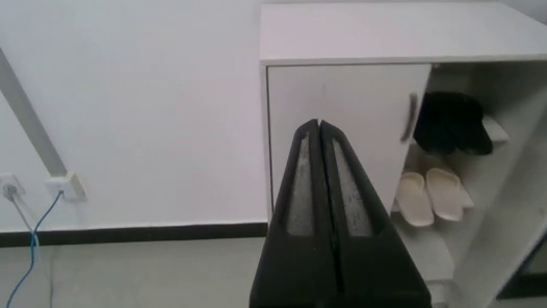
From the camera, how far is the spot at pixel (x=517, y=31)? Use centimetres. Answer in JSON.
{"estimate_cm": 61.5}

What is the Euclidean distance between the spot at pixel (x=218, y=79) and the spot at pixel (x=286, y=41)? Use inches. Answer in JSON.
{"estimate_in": 13.6}

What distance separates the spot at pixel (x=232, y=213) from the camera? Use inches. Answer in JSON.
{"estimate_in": 48.3}

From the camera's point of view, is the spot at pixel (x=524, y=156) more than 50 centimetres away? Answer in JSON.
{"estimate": true}

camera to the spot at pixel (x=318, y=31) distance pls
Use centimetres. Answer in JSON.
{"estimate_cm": 62.3}

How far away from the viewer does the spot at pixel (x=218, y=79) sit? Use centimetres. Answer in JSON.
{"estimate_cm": 89.3}

